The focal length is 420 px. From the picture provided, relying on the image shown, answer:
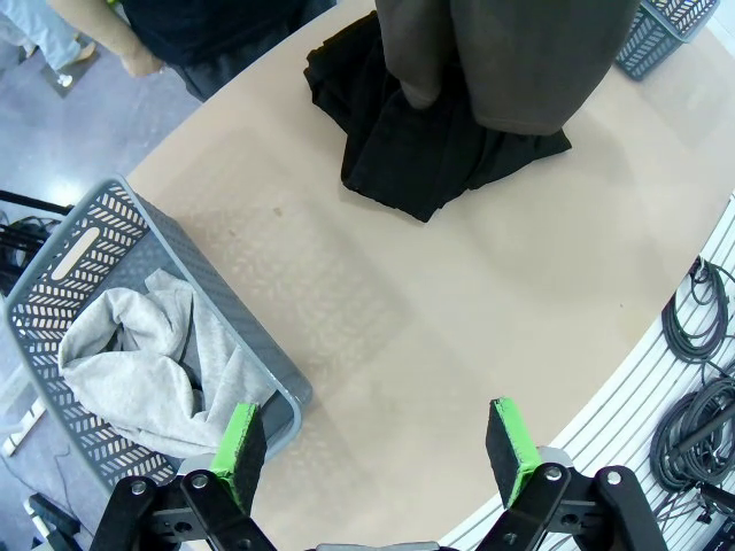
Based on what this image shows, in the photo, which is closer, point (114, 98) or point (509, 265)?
point (509, 265)

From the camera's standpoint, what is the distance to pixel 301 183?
1.528 feet

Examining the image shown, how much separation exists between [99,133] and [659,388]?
2036 millimetres

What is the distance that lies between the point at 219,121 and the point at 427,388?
409 millimetres

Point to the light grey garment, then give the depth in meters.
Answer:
(139, 357), 0.368 meters

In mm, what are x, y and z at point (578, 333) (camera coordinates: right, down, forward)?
(244, 64, 434)

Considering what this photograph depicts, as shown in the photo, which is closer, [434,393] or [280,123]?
[434,393]

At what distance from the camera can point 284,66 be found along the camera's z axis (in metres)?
0.49

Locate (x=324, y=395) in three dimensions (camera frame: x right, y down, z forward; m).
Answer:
(-0.045, 0.127, 0.437)

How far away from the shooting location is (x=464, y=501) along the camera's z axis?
0.42 meters

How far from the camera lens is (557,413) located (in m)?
0.42

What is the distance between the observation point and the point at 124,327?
394 mm

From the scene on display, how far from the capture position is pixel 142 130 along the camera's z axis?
1439 mm

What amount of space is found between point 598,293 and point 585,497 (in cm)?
41.7

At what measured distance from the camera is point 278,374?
35.5 cm

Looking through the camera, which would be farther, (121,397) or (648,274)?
(648,274)

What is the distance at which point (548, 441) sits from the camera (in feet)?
1.38

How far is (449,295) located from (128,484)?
1.281 feet
